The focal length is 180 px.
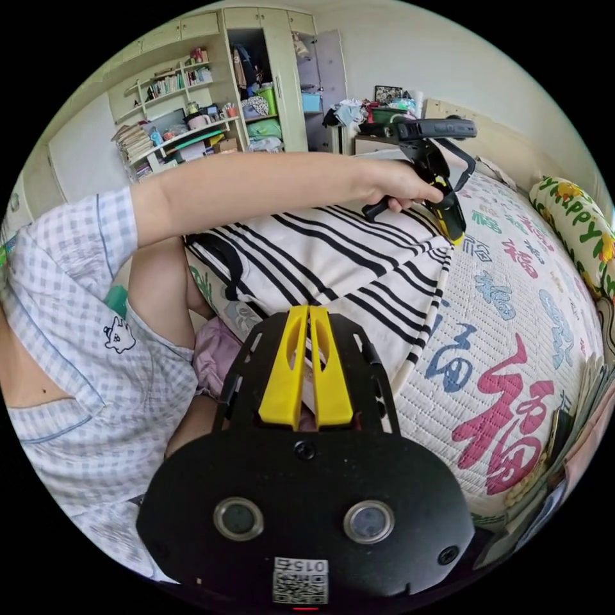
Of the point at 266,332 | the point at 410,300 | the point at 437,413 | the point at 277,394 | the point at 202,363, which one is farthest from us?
the point at 202,363

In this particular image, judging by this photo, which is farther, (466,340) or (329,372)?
(466,340)

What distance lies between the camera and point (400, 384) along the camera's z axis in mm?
150

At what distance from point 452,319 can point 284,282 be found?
0.216 m

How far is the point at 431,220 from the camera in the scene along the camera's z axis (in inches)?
9.73

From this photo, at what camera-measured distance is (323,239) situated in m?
0.242

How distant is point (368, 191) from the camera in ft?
0.614

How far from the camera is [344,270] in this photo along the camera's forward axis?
0.678 feet

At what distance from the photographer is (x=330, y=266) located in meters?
0.214

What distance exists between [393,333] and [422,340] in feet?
0.106

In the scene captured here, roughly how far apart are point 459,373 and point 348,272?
0.567 ft

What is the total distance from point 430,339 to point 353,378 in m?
0.153

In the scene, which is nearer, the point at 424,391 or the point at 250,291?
the point at 424,391

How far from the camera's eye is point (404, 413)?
5.95 inches

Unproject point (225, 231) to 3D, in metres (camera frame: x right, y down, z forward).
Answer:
(-0.155, -0.150, 0.298)

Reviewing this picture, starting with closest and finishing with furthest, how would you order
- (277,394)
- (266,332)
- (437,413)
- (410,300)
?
(277,394), (266,332), (437,413), (410,300)

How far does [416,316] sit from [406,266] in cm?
7.3

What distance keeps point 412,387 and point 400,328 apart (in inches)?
2.47

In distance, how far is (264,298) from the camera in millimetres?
211

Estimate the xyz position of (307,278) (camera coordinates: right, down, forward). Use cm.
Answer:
(-0.1, -3.9, 21.1)

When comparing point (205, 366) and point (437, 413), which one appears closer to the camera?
point (437, 413)

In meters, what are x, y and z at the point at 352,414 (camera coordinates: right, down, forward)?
(0.016, 0.037, 0.059)

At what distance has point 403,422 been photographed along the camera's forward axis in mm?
149
